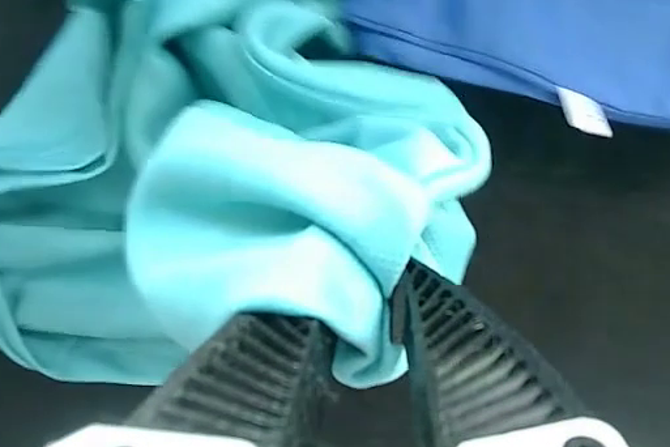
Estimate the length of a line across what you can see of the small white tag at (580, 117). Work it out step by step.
True span ≈ 1.3 cm
Edge pixels: (576, 129), (589, 99)
Span in pixels = sqrt((589 - 576)^2 + (129 - 99)^2) = 33 px
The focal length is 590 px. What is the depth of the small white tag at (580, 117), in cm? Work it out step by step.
Distance = focal length * true span / span in pixels = 590 * 1.3 / 33 = 23.2 cm
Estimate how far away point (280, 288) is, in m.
0.111
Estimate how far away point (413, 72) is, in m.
0.222
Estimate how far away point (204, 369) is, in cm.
9.3
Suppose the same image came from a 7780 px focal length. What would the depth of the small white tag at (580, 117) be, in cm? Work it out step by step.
Distance = focal length * true span / span in pixels = 7780 * 1.3 / 33 = 306.5 cm
